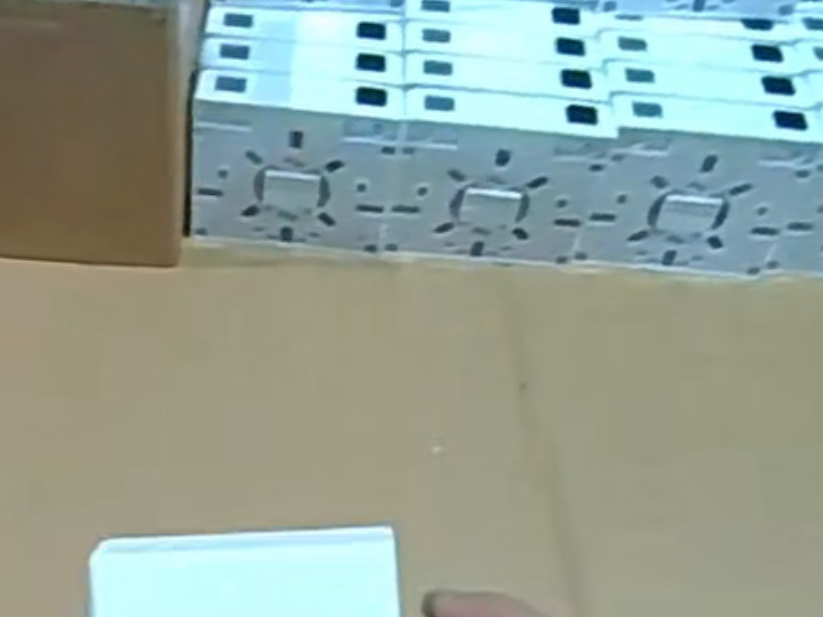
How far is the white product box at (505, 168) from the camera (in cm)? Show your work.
Opposite edges: (398, 177), (602, 177)
Actual size ~ 8.9 cm
Apparent size = 602 - 398 = 204 px
Focal length ~ 1200 px
Distance from the camera = focal length * actual size / apparent size = 1200 * 8.9 / 204 = 52.4 cm
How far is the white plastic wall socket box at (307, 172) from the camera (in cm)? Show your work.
Opposite edges: (191, 158), (400, 158)
Actual size ~ 9.1 cm
Apparent size = 400 - 191 = 209 px
Distance from the camera = focal length * actual size / apparent size = 1200 * 9.1 / 209 = 52.2 cm
